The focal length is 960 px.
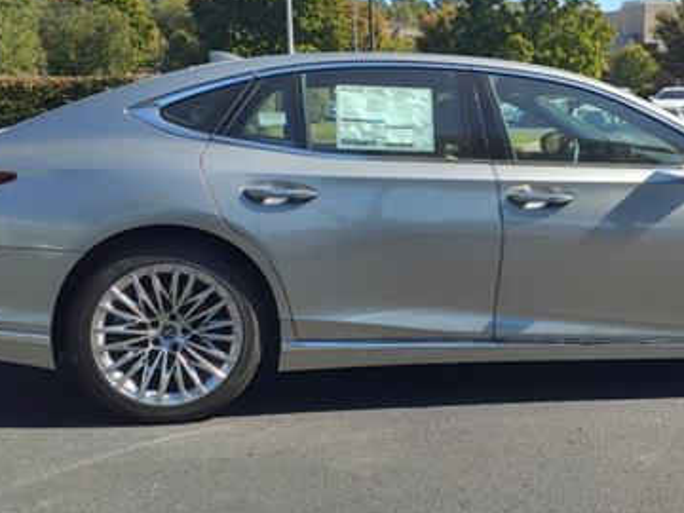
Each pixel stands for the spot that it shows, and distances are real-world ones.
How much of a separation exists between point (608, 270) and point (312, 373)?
1658 mm

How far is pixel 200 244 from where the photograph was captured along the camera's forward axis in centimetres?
415

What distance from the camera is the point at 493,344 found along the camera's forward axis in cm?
414

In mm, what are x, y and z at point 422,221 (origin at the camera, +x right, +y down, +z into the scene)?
(340, -148, 4032)

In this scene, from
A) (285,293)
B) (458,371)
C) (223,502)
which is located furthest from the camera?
(458,371)

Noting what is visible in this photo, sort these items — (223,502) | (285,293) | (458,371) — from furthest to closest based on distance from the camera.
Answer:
(458,371)
(285,293)
(223,502)

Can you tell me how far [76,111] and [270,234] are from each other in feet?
3.48

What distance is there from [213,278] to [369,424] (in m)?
0.91

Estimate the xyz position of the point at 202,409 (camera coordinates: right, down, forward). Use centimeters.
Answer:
(-59, 66, 424)

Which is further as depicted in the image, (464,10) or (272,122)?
(464,10)

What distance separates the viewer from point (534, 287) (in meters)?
4.08

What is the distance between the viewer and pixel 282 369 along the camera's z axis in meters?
4.24

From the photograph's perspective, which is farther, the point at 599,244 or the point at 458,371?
the point at 458,371

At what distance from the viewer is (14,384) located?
195 inches

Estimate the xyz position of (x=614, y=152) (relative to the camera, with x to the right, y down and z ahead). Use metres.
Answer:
(1.20, -0.46, 4.15)

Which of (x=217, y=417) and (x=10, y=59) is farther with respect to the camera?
(x=10, y=59)

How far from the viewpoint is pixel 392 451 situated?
12.7 feet

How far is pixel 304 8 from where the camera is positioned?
50860 millimetres

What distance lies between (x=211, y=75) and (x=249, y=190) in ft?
2.10

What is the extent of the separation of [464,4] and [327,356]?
37.4m

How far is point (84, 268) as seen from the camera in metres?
4.15

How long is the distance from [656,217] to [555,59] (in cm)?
3552

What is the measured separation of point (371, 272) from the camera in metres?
4.08
